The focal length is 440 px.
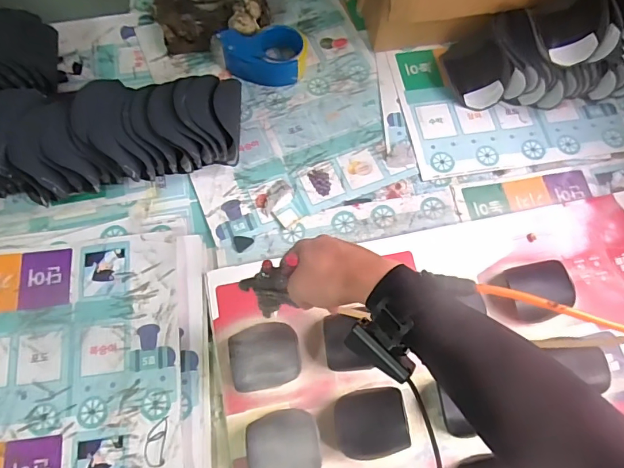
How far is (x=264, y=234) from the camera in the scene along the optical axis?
0.698 metres

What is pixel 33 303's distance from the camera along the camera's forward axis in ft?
2.105

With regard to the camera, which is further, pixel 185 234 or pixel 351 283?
pixel 185 234

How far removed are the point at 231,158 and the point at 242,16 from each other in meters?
0.285

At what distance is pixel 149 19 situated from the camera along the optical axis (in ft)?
2.798

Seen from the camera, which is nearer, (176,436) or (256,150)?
(176,436)

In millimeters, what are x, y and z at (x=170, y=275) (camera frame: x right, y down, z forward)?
(-211, 61, 656)

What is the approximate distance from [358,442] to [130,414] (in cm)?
30.3

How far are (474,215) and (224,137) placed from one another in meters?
0.421

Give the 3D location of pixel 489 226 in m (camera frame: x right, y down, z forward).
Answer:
(0.288, -0.012, 0.715)

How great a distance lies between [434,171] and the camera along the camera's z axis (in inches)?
29.45

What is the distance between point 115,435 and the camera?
581mm

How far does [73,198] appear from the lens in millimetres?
703

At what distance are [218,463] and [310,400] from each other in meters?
0.146

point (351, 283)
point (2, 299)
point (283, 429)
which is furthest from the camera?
point (2, 299)

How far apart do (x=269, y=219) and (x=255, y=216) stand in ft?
0.078

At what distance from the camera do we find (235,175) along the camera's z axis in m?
0.739

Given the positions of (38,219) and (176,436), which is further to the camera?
(38,219)

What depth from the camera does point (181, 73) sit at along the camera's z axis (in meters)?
0.811

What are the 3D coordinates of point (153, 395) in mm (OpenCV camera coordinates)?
(-214, 219, 596)

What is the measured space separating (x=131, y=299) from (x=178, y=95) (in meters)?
0.317

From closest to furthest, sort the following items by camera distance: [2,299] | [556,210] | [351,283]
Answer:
[351,283] < [2,299] < [556,210]

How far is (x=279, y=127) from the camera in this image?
779 millimetres
